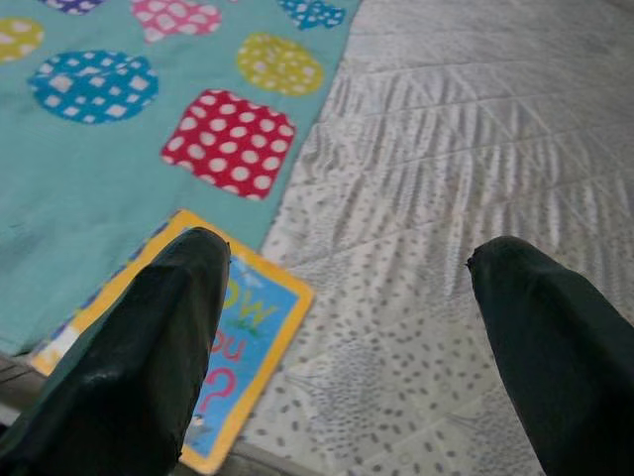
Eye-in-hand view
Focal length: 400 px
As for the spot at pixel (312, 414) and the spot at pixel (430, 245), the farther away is the spot at pixel (430, 245).
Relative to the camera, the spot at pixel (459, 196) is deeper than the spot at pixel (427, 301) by 10 cm.
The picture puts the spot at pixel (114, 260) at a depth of 38 cm.
